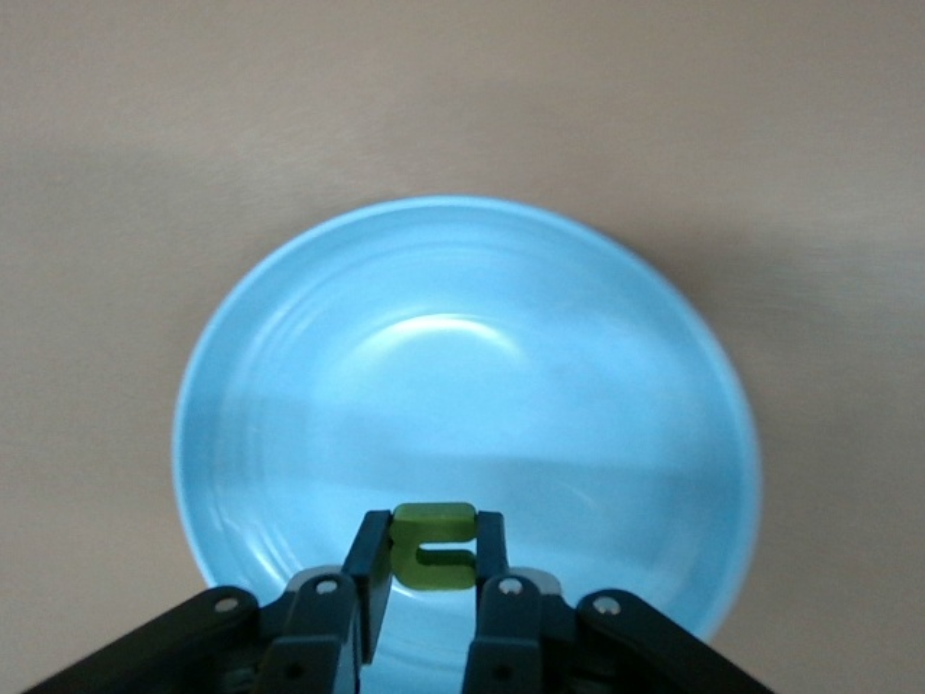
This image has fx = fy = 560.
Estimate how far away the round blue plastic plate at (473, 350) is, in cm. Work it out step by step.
True span ~ 18.8 cm
Edges: (182, 385), (752, 430)
Span in pixels = sqrt((752 - 182)**2 + (430 - 385)**2) = 572 px
Distance = focal length * true span / span in pixels = 560 * 18.8 / 572 = 18.4 cm
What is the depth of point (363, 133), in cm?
19.4
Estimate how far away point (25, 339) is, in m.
0.226
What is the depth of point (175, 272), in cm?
21.3
